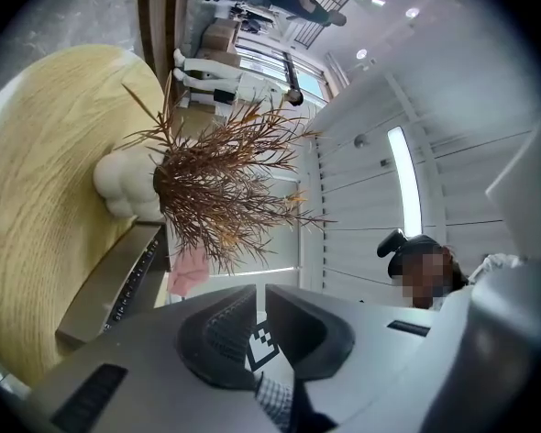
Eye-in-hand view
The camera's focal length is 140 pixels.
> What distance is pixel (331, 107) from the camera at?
About 2049 mm.
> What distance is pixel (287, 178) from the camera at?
About 2655 mm.
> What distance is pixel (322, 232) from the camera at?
About 2613 mm.
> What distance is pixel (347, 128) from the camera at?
About 2082 mm.
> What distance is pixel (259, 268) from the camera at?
About 2318 mm.
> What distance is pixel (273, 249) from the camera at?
About 2465 mm.
